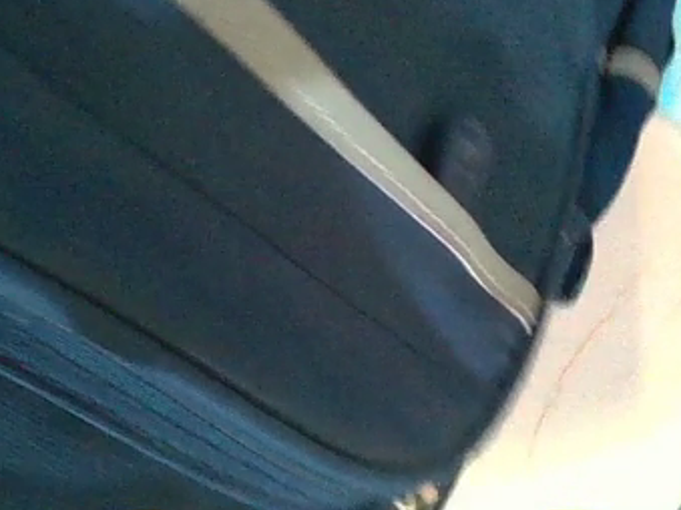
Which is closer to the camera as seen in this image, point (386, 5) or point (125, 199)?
point (125, 199)

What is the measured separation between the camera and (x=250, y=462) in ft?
0.437

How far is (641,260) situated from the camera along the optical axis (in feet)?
1.450

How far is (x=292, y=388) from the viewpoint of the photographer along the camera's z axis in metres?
0.136

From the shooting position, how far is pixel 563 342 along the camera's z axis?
0.380 metres

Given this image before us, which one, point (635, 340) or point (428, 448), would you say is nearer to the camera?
point (428, 448)

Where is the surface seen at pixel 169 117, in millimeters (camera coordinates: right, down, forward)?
(-26, -21, 122)

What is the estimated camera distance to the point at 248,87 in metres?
0.130

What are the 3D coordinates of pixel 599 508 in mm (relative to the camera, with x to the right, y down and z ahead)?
(135, 132, 408)

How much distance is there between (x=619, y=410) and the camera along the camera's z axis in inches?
16.62

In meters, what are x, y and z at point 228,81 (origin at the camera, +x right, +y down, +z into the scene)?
(-0.018, -0.028, 0.127)

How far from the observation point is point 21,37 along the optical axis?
107 mm

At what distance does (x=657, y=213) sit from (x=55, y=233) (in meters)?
0.413

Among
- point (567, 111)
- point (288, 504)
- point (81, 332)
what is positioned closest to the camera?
point (81, 332)

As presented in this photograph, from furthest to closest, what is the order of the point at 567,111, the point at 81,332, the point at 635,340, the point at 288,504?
the point at 635,340 > the point at 567,111 > the point at 288,504 > the point at 81,332

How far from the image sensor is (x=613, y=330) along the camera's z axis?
41.6 centimetres

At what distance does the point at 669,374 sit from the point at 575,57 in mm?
320

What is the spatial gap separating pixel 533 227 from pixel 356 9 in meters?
0.072

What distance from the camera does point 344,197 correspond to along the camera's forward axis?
0.144m

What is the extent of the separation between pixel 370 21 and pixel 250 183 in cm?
4.4

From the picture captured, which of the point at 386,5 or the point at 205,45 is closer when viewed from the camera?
the point at 205,45

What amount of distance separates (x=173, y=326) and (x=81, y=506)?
3.2 centimetres

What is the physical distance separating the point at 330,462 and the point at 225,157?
5.6 centimetres
